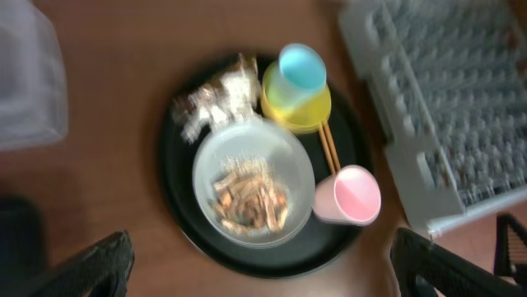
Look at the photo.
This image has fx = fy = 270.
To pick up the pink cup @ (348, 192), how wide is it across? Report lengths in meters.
0.090 m.
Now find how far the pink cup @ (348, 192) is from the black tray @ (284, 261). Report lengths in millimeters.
135 mm.
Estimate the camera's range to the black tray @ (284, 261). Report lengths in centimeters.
38.2 cm.
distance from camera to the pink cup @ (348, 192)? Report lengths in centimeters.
39.0 cm.
